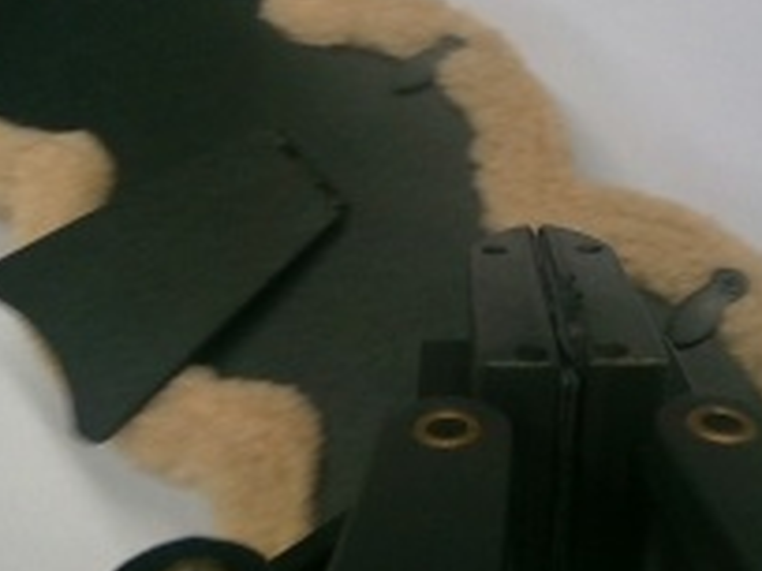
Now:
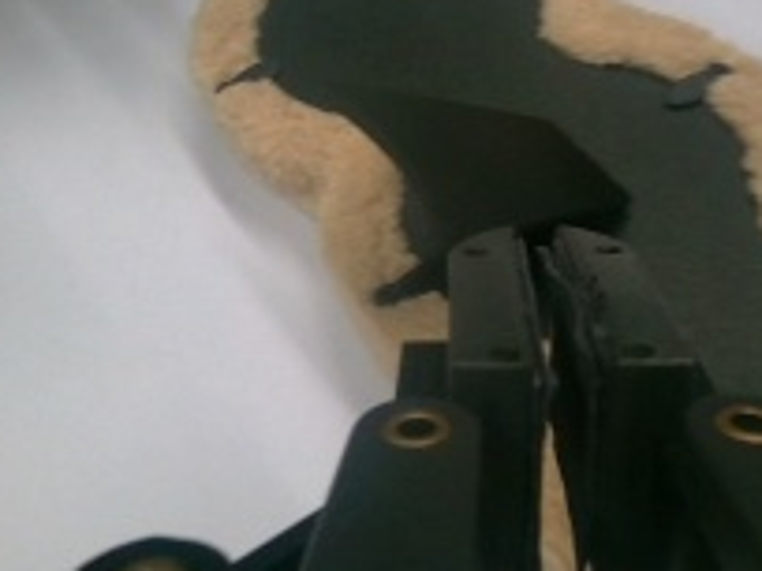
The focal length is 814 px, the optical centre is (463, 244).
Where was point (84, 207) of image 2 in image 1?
out of view
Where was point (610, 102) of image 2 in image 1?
[332, 91]
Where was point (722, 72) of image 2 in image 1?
[453, 47]
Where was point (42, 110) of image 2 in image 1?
out of view
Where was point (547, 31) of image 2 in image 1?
[267, 10]
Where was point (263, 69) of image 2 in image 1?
out of view
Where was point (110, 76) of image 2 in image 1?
out of view
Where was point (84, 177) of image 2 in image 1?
out of view
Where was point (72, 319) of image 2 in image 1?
out of view
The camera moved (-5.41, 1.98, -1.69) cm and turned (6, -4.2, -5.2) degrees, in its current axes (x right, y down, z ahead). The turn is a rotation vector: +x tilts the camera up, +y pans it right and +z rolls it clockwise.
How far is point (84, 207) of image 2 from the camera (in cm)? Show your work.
In image 1: out of view, so can't triangulate
Estimated depth ≈ 24.9 cm
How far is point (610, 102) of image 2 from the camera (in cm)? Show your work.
In image 1: (332, 91)
Lens distortion: small
Without the rotation = (332, 91) rotated by (-6, 4.2, 5.2) degrees = (404, 170)
Parallax in x = 404 - 610 = -206 px
Pixels from centre = 404 - 463 = -59 px
Depth = (focal length * move right - pixels from centre * move ahead) / parallax = (814 * (-5.41) - (-59) * (-1.69)) / (-206) = (-4403.74 - 99.71) / (-206) = -4503.45 / (-206) = 21.9 cm
